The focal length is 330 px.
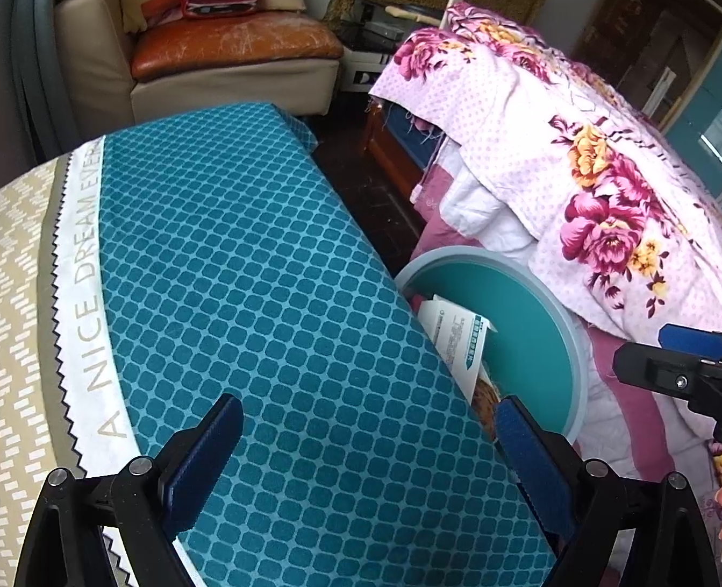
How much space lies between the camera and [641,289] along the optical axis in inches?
11.26

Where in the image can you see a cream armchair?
[124, 68]

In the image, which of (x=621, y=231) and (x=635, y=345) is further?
(x=621, y=231)

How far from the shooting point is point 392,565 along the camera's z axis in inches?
4.92

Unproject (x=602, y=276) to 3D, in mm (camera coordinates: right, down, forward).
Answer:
(291, -25, 323)

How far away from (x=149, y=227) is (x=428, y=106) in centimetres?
50.0

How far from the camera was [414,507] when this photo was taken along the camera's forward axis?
0.145 m

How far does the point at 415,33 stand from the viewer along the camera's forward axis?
528 millimetres

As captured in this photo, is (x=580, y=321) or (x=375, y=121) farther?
(x=375, y=121)

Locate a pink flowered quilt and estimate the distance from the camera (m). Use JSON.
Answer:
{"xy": [592, 186], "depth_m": 0.319}

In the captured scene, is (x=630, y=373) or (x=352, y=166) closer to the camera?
(x=630, y=373)

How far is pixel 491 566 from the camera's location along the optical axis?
0.129 m

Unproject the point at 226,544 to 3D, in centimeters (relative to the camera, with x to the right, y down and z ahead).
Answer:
(-6.6, 11.9, 11.5)

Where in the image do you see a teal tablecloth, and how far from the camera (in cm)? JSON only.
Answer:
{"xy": [280, 305], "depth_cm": 19.2}

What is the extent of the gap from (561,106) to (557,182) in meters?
0.150

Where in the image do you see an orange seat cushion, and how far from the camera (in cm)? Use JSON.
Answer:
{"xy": [237, 47], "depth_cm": 68.2}

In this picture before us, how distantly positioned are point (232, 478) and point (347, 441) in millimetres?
63

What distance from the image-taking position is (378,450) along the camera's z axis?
0.159 meters

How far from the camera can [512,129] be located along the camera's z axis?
394 mm

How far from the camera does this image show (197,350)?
0.166 m

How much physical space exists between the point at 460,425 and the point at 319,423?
81 mm
